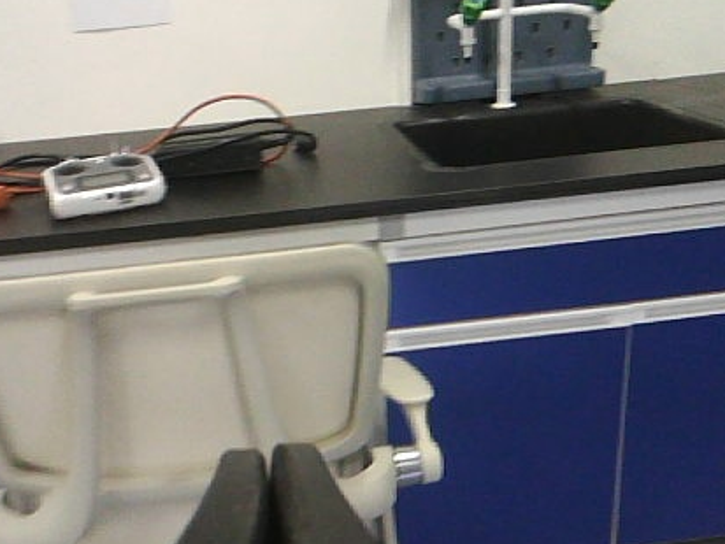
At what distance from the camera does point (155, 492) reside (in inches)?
35.10

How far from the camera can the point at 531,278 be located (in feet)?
4.416

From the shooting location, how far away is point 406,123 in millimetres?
1735

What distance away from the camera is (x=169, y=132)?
1556 millimetres

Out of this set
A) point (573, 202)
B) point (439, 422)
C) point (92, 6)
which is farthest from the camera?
point (92, 6)

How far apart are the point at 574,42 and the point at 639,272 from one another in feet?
2.436

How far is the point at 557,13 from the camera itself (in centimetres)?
190.1

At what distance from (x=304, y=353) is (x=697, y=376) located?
854 millimetres

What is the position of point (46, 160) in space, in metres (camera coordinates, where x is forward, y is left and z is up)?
(1.511, 0.567, 0.202)

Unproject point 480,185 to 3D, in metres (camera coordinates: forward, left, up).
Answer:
(1.297, -0.171, 0.128)

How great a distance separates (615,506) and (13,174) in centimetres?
115.8

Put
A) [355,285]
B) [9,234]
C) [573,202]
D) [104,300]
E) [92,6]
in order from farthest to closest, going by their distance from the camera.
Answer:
[92,6]
[573,202]
[9,234]
[355,285]
[104,300]

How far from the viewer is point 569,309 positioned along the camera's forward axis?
1377 millimetres

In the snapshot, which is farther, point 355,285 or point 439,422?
point 439,422

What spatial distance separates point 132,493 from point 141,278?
0.258 m

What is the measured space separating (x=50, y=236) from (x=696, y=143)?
100.5cm

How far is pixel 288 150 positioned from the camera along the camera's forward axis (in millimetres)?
1571

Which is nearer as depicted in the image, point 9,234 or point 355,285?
point 355,285

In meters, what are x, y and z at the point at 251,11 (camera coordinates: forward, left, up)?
(1.807, 0.231, 0.546)

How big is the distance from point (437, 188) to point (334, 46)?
2.303 ft

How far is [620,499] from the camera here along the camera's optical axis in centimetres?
152.8

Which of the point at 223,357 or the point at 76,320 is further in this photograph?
the point at 223,357

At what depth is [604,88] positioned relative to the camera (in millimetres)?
1953
